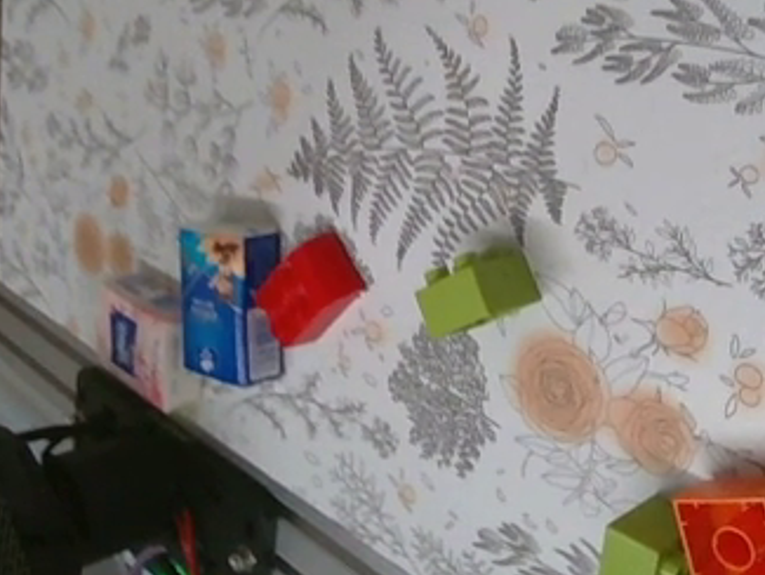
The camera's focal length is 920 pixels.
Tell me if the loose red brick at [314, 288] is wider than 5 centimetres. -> No.
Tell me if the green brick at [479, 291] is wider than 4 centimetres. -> No.
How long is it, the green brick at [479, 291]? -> 4.5 centimetres.
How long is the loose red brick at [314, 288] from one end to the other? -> 5.1 centimetres.
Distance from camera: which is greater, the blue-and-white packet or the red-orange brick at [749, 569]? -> The blue-and-white packet.
